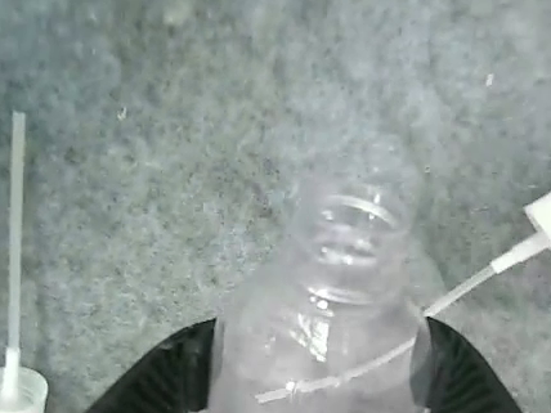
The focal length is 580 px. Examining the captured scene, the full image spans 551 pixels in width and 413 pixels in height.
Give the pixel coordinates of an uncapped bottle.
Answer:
(326,323)

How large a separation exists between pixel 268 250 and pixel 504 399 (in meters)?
0.104

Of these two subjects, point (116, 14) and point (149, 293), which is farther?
point (149, 293)

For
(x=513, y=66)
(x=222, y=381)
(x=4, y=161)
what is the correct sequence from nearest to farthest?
(x=222, y=381) < (x=513, y=66) < (x=4, y=161)

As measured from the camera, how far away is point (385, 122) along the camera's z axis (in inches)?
6.89

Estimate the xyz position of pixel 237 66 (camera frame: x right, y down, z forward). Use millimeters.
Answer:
(-11, -41, 173)

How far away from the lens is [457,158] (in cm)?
17.7

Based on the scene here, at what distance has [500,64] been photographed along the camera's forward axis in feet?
0.549

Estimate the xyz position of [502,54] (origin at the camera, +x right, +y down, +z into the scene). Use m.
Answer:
(0.065, -0.044, 0.166)

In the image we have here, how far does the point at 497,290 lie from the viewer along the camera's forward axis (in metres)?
0.190

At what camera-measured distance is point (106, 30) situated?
0.173 m

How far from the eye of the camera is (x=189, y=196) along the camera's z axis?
0.188 m

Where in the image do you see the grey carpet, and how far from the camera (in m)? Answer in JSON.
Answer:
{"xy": [153, 52], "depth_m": 0.174}

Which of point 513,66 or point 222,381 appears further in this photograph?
point 513,66

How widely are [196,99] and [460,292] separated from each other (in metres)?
0.106

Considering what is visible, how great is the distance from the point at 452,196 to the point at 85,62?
0.117m

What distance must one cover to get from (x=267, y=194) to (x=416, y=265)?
0.055 meters

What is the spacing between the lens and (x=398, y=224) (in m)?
0.185

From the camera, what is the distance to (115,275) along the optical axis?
0.199m
